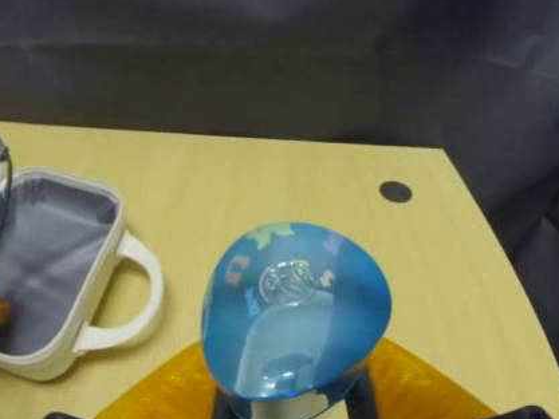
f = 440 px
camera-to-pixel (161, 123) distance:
77.4 cm
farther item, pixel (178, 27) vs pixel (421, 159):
pixel (421, 159)
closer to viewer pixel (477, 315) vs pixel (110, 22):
pixel (477, 315)
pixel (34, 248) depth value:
46.1 cm
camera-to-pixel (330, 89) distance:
72.7 cm
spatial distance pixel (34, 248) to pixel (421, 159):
67.3 cm
